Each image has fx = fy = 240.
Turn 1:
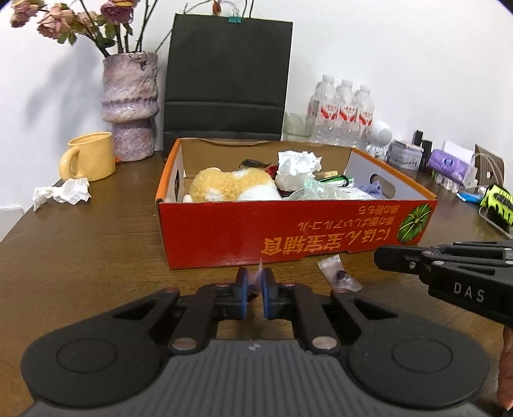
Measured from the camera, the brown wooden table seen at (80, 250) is 212 mm away.
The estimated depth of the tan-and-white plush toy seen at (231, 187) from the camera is 266 mm.
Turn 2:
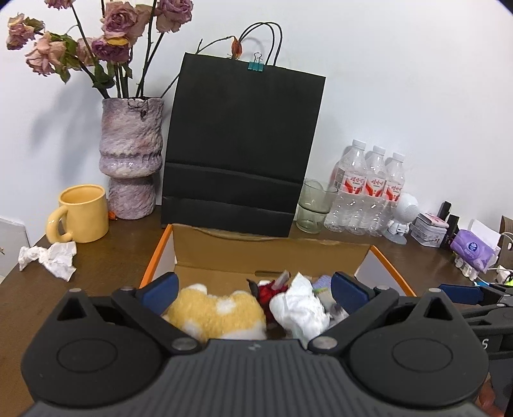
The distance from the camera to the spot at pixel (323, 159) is 545 mm.
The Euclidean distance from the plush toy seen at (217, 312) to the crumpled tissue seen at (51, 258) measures 278 mm.
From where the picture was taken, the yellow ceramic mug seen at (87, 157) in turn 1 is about 343 mm away.
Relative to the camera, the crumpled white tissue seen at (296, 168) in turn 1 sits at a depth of 268 mm.
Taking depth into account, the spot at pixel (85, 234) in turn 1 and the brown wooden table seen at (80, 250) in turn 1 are 31 mm apart.
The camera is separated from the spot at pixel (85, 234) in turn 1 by 236 mm.
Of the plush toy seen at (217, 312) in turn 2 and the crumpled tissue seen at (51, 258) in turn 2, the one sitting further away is the crumpled tissue.
